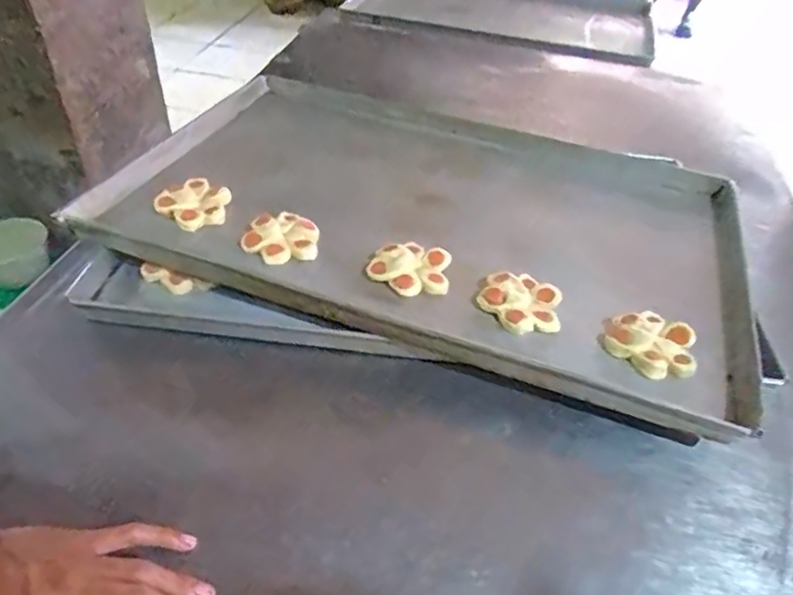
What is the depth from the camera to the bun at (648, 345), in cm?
59.1
